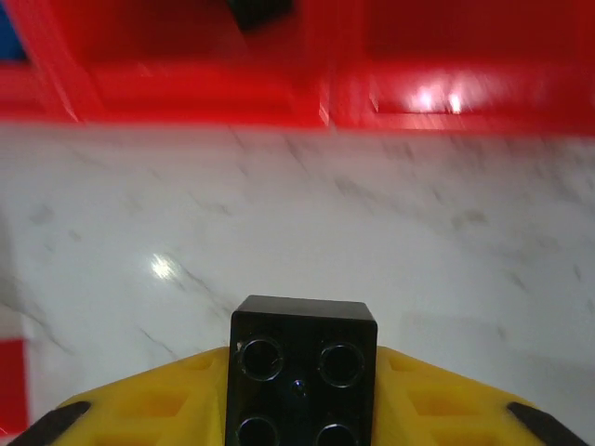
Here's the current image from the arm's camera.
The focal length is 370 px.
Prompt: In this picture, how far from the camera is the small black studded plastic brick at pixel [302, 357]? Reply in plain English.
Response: The small black studded plastic brick at pixel [302, 357] sits 7.6 cm from the camera.

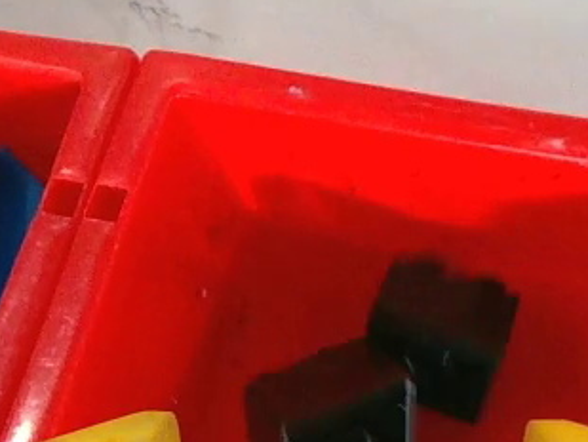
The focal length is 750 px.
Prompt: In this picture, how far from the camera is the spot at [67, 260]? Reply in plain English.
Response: The spot at [67, 260] sits 14.3 cm from the camera.

